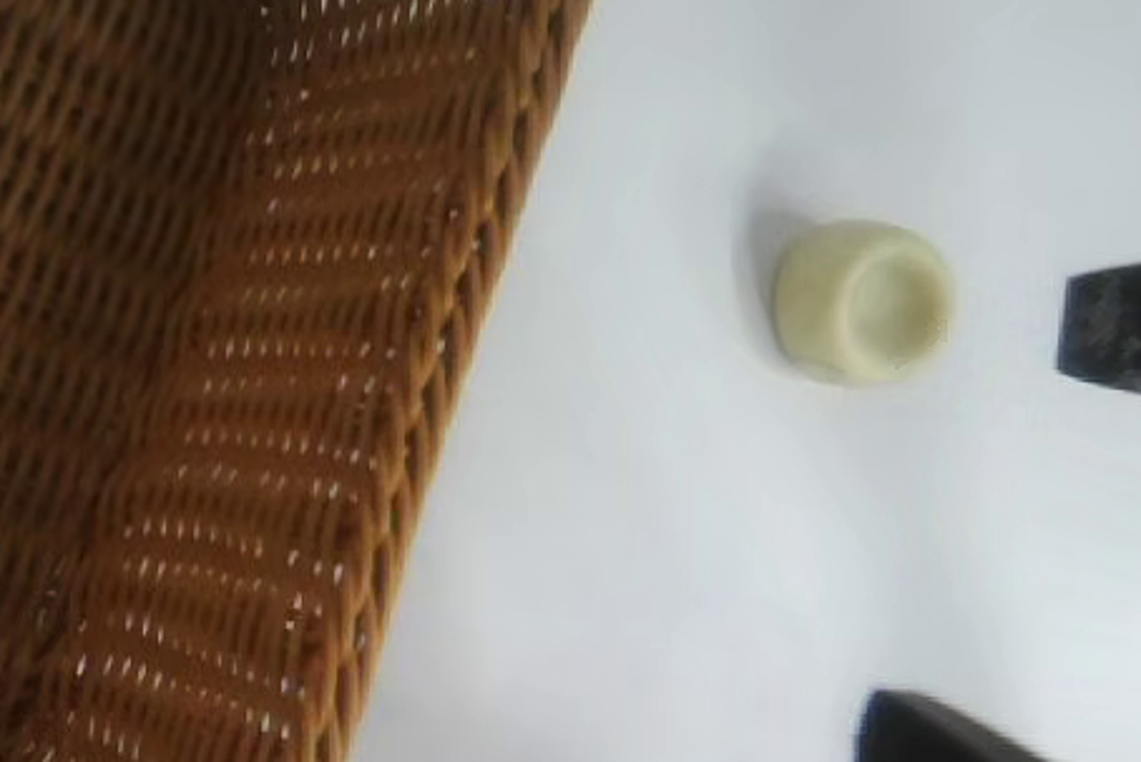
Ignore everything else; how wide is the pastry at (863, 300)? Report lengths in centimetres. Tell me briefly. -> Looks like 6.5 centimetres.
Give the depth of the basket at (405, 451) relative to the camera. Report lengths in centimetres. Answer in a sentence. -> I'd say 25.2 centimetres.
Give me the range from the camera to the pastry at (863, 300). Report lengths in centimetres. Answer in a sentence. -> It's about 44.9 centimetres away.
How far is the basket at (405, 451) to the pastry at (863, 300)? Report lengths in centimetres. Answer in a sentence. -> It's about 25.8 centimetres.
